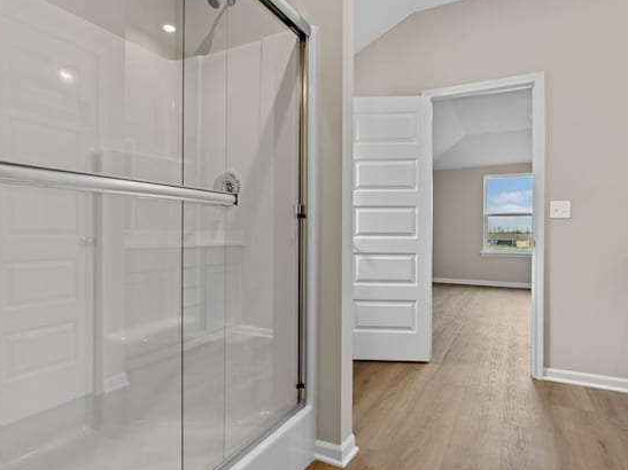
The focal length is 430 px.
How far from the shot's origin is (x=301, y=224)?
1.81 m

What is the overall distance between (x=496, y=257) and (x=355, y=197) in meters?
5.51

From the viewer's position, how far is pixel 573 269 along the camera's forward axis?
2817mm

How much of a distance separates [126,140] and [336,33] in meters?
0.99

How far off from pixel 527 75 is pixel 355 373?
2.33m

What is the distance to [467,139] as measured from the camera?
24.0 feet

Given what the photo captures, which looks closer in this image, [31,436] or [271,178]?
[31,436]

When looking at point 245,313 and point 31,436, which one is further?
point 245,313

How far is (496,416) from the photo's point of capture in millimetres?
2253

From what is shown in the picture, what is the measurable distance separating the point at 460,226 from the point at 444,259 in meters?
0.69

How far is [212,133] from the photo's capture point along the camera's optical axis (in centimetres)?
154

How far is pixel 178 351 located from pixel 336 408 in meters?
0.73

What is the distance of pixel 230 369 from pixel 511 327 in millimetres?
3652

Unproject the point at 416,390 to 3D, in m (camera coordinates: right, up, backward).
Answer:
(0.61, -0.93, -2.60)

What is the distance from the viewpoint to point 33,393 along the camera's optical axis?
3.85 feet

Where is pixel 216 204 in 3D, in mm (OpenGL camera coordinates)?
(-339, 106, -1470)

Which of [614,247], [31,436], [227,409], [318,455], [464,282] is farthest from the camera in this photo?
[464,282]

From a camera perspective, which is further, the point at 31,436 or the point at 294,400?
the point at 294,400

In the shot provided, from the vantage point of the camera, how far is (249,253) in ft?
5.39

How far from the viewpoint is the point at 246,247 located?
1628 millimetres

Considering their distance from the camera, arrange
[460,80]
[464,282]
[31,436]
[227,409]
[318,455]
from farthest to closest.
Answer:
1. [464,282]
2. [460,80]
3. [318,455]
4. [227,409]
5. [31,436]

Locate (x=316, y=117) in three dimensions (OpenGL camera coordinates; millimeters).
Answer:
(8, 502, -1826)

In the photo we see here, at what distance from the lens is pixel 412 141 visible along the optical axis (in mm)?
3180
